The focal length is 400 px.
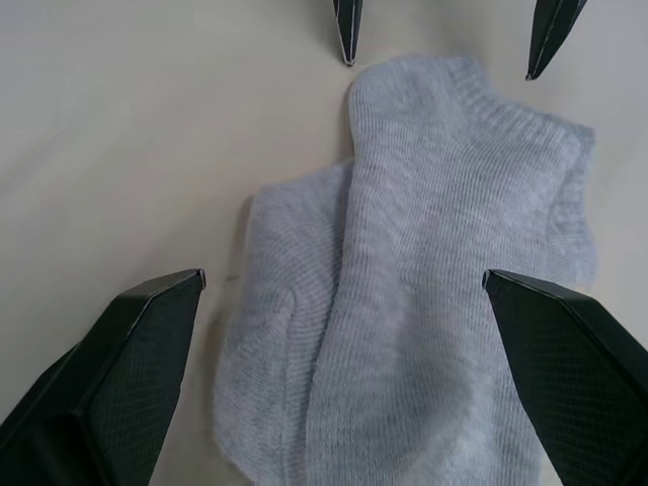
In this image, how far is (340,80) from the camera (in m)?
0.159

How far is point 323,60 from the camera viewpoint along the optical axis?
0.522 ft

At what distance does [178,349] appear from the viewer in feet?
0.280

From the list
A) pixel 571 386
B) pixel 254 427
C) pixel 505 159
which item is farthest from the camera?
pixel 505 159

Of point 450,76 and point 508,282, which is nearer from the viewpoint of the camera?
point 508,282

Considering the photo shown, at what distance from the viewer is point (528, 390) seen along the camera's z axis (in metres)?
0.081

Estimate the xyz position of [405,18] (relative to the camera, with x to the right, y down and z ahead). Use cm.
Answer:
(3.4, -9.5, 16.8)

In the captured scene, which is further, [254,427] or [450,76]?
[450,76]

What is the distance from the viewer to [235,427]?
0.307 feet

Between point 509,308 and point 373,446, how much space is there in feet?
0.151

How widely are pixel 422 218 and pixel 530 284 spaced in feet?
0.161

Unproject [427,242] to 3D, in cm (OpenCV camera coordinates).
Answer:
(3.2, 0.1, 12.5)

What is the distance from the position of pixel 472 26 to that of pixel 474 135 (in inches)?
2.47

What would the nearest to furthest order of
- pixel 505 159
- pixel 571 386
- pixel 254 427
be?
pixel 571 386 < pixel 254 427 < pixel 505 159

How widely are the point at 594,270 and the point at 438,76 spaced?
9.5 cm

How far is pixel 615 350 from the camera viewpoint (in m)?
0.060

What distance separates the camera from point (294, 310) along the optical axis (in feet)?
0.345

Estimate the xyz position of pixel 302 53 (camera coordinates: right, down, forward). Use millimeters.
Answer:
(-9, -75, 157)

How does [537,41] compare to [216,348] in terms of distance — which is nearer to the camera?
[216,348]

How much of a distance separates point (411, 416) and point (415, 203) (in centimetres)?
6.6

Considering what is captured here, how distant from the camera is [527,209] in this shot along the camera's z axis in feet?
0.459

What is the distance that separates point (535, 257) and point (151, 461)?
0.125 metres

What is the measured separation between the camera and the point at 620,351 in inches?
2.38
